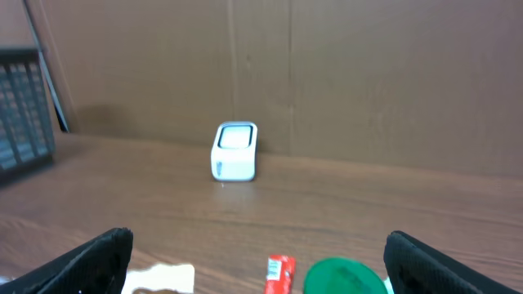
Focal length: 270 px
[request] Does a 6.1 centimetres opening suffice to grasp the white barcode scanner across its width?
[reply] No
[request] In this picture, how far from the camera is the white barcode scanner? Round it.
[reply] Around 54 centimetres
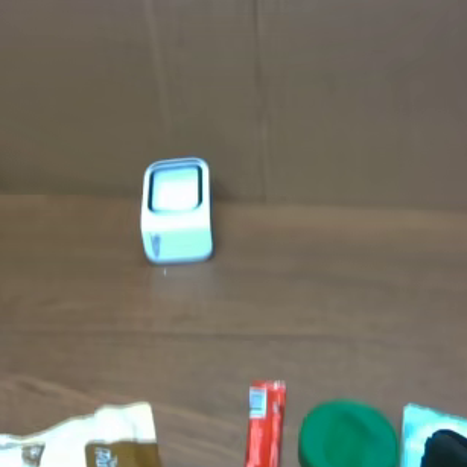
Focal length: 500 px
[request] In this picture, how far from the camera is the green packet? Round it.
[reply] Around 41 centimetres
